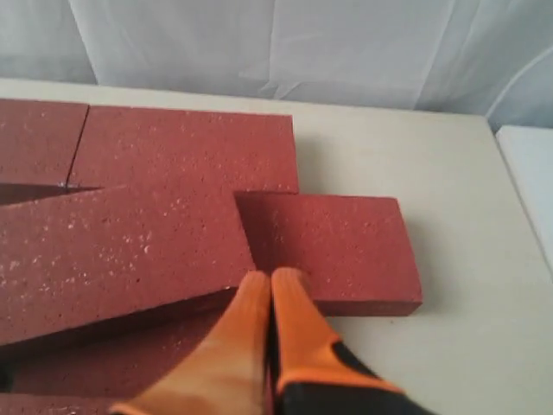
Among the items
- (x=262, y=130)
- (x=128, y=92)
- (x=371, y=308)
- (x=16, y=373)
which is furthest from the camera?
(x=128, y=92)

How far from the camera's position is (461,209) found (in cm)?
53.1

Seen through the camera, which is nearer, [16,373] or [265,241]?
[16,373]

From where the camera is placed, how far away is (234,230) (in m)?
0.37

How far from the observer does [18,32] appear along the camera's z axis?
0.55 m

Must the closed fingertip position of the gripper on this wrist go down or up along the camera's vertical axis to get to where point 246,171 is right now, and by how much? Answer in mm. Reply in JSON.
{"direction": "up", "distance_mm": 51}

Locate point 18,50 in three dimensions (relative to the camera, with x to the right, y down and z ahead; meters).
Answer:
(-0.342, -0.184, 0.571)

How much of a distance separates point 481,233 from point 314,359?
501mm

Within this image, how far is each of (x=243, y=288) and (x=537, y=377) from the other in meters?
0.45

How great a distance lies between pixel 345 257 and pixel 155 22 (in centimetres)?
36.4

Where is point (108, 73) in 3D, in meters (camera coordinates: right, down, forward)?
(-0.233, -0.161, 0.596)

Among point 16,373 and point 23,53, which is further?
point 23,53

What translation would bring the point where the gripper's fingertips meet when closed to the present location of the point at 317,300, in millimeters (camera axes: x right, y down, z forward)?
(39, 71, 275)

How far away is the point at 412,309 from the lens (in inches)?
16.72

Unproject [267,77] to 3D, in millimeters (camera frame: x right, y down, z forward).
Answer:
(-12, -154, 588)

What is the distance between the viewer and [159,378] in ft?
1.13

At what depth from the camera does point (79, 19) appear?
0.53m

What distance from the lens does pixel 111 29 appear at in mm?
539

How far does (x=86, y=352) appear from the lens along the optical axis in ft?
1.14

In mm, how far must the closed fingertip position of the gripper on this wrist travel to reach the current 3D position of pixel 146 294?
240

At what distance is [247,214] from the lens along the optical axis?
0.44 m

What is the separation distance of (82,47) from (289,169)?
32.8cm

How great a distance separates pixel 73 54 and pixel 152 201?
1.031 ft

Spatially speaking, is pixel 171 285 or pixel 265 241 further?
pixel 265 241

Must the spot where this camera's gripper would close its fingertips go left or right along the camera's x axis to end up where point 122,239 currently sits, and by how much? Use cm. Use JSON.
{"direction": "left", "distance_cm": 12.7}

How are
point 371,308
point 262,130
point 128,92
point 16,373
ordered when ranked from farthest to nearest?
point 128,92 → point 262,130 → point 371,308 → point 16,373

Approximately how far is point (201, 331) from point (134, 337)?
0.06 metres
